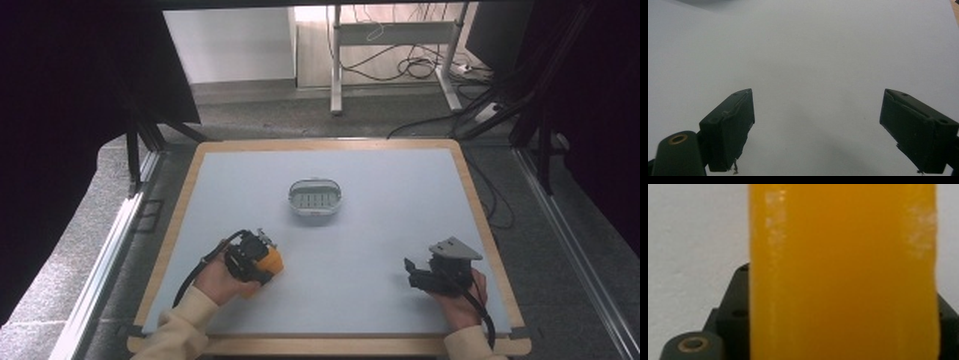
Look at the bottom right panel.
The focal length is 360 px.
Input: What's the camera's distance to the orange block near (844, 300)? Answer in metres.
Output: ~0.07 metres
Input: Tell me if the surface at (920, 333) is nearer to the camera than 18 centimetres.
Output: yes
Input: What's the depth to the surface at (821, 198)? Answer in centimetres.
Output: ~7 centimetres
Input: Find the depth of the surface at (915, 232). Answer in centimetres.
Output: ~7 centimetres
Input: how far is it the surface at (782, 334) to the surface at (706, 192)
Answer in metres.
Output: ~0.08 metres
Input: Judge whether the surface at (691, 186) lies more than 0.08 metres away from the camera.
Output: yes
